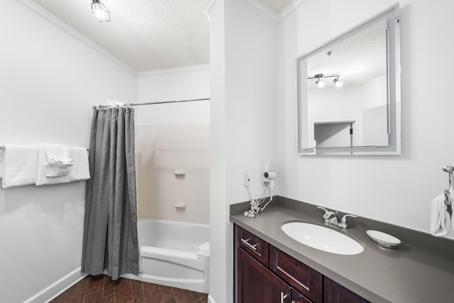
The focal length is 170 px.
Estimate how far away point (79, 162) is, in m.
1.782
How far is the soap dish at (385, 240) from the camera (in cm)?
86.9
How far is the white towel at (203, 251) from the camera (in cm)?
167.6
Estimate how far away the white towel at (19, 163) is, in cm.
135.2
